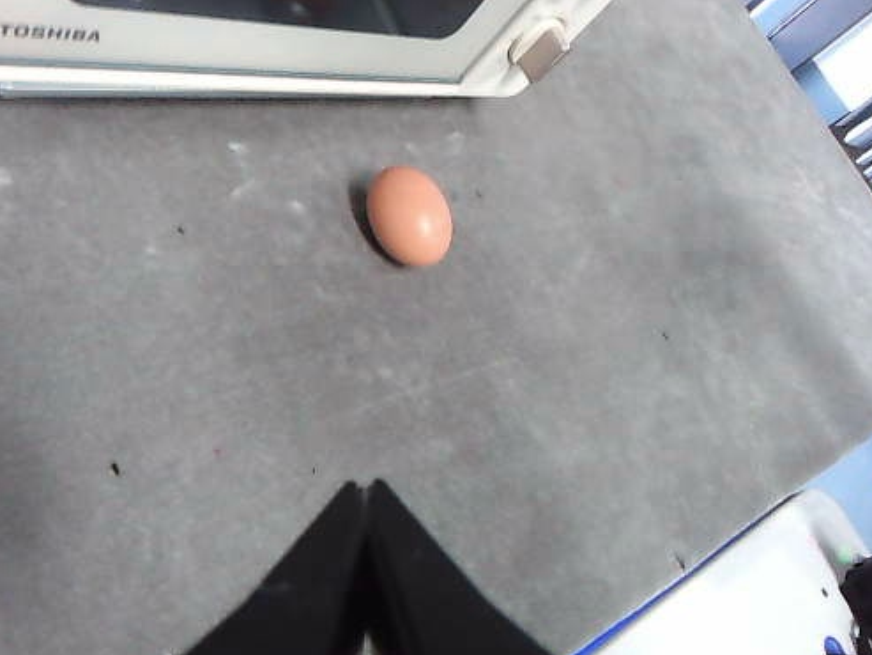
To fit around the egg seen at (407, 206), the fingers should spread 45 mm.
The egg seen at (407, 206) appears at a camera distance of 438 mm.
